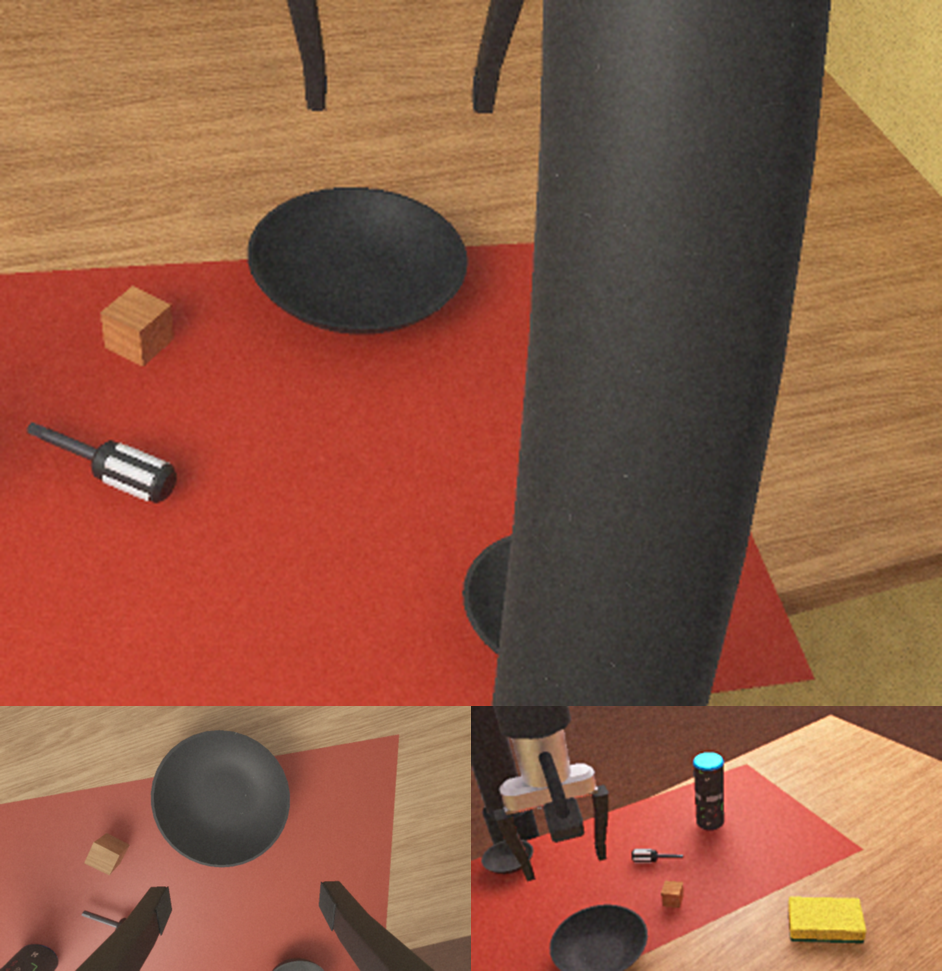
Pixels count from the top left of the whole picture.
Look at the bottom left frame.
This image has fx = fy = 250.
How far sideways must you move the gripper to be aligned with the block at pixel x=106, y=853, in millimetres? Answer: 142 mm to the left
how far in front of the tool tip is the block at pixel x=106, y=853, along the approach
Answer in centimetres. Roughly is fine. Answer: Around 12 cm
